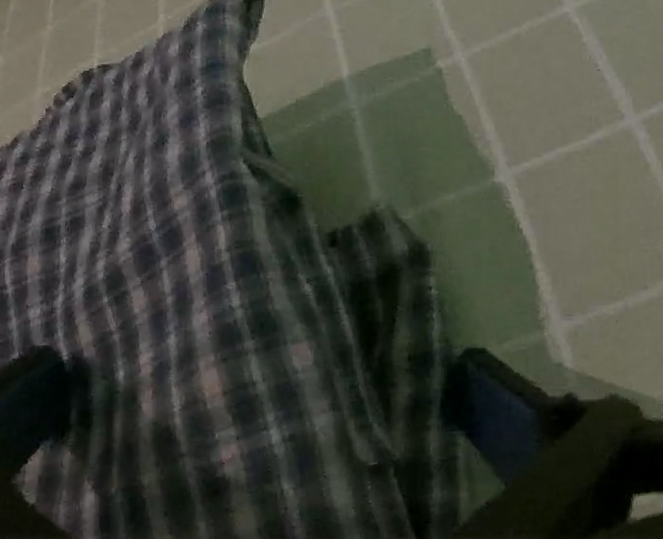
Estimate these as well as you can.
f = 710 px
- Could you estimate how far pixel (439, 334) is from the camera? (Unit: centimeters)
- 16.9 cm.
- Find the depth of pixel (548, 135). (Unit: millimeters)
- I'd say 190 mm.
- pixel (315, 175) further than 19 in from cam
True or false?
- False
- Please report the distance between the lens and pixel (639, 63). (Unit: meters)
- Around 0.184 m.
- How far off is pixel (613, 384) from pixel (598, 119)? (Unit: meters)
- Estimated: 0.073 m.
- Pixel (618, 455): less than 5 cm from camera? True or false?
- False
